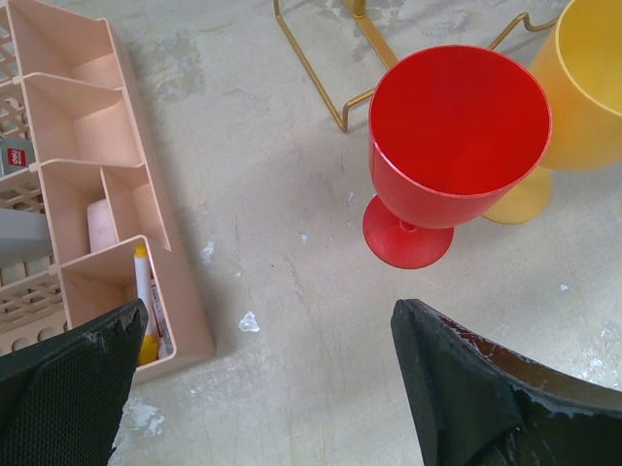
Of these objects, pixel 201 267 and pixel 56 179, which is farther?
pixel 201 267

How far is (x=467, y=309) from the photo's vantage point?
0.33 meters

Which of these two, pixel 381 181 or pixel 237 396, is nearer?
pixel 381 181

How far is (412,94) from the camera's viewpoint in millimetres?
230

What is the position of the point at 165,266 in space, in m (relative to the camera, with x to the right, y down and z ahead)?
(-0.103, 0.024, 0.292)

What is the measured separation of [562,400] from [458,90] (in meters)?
0.20

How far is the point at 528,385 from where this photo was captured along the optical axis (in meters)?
0.08

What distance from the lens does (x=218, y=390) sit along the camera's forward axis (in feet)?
1.07

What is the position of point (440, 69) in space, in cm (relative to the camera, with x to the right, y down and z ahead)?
(6.7, -8.5, 21.9)

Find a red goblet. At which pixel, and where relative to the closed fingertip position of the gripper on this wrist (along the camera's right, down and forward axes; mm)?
(455, 146), offset (102, -81, 117)

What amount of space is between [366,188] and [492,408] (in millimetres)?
289

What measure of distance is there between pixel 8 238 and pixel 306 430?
0.800 ft

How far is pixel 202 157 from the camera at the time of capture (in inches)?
15.13

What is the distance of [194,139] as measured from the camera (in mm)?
390

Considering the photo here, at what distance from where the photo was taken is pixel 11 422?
0.252ft

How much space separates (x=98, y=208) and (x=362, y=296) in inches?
8.72

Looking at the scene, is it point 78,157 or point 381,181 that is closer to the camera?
point 381,181

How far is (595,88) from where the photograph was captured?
269mm
